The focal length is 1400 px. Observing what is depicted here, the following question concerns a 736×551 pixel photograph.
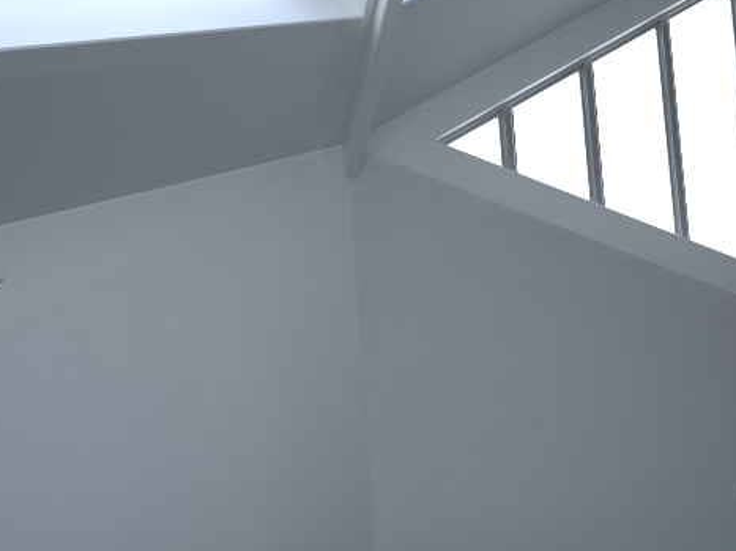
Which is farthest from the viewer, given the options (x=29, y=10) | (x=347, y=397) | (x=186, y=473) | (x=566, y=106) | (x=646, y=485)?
(x=566, y=106)

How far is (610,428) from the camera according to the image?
1835 cm

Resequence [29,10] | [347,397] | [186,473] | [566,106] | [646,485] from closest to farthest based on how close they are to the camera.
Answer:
[29,10], [186,473], [347,397], [646,485], [566,106]

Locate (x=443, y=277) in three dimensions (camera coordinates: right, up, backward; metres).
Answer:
(0.98, -0.03, -18.05)

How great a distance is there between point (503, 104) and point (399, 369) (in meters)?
4.16

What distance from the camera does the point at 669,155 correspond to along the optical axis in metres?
20.0

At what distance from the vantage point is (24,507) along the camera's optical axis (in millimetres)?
12305

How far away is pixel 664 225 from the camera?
19780 mm

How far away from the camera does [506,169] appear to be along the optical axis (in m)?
18.6

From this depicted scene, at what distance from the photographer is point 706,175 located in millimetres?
20130

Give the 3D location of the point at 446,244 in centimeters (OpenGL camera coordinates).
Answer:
(102, 40, -1814)

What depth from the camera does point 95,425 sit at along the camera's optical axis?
13.2 meters

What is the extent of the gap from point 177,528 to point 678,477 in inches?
296

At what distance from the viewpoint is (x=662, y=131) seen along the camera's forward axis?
65.8 feet

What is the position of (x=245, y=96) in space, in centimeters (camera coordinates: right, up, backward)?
(-131, 191, -1506)

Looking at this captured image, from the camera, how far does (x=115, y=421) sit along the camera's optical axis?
1348cm

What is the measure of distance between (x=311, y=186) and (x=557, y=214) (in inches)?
141

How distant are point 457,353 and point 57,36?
7647 mm

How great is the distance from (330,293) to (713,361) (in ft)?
18.2

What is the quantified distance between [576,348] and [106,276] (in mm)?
7162

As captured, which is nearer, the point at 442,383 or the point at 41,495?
the point at 41,495

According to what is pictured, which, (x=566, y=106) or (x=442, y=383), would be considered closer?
(x=442, y=383)

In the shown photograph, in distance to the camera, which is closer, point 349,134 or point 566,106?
point 349,134
